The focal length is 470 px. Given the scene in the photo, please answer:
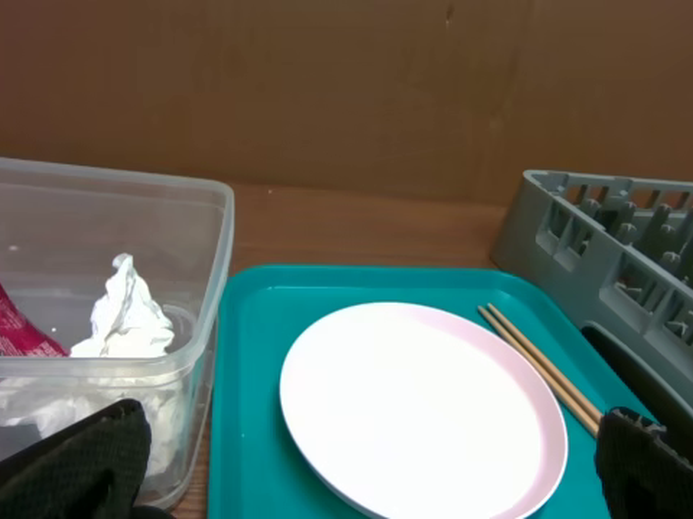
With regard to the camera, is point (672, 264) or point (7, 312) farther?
point (672, 264)

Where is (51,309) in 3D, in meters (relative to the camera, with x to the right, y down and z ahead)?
(-0.211, 0.036, 0.346)

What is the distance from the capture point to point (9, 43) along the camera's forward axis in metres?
0.499

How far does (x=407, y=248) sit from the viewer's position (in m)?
0.518

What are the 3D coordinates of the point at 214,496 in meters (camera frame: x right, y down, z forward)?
(-0.066, 0.118, 0.236)

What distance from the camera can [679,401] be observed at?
312 mm

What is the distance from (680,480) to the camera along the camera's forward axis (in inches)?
2.67

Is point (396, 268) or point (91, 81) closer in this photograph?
point (396, 268)

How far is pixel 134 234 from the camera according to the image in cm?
34.1

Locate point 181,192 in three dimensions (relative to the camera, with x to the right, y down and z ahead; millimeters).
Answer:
(-112, -46, 325)

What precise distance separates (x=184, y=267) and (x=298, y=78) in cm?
29.2

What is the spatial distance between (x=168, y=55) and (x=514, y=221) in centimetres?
41.6

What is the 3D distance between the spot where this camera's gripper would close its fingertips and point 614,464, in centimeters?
4.8

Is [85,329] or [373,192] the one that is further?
[373,192]

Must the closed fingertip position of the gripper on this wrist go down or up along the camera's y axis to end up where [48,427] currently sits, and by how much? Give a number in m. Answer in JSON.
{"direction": "down", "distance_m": 0.040}

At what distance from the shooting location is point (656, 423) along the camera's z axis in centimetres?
32.3

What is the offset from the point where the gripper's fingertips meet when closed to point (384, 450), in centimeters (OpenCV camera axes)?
(1.8, 8.2, 18.7)

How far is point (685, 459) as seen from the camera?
68mm

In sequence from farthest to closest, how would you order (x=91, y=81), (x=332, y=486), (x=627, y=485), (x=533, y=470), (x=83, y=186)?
(x=91, y=81) → (x=83, y=186) → (x=533, y=470) → (x=332, y=486) → (x=627, y=485)

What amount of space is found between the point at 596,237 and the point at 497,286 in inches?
4.12

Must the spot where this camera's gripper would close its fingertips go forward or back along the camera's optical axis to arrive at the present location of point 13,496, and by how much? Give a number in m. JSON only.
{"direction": "back", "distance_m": 0.032}

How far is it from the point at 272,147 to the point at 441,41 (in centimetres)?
23.8

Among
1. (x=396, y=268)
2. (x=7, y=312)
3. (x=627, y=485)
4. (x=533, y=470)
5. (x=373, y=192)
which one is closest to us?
(x=627, y=485)

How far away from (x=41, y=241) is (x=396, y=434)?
278 millimetres

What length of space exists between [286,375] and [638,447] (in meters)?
0.241

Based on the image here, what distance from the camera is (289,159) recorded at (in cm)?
59.7

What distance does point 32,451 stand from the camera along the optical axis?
0.072 metres
